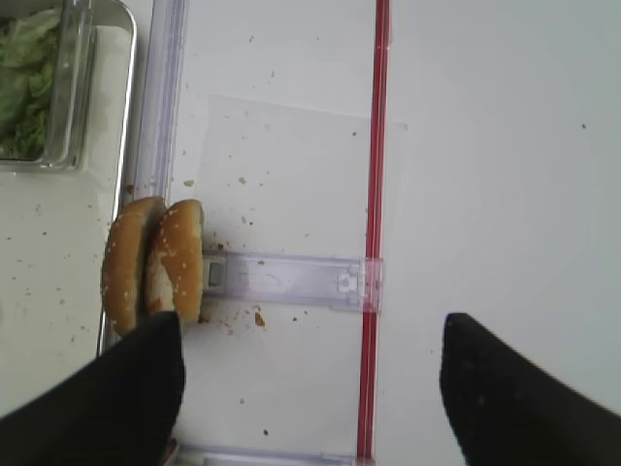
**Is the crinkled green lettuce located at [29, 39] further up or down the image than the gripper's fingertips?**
up

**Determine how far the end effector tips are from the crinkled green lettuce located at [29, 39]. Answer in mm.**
roughly 359 mm

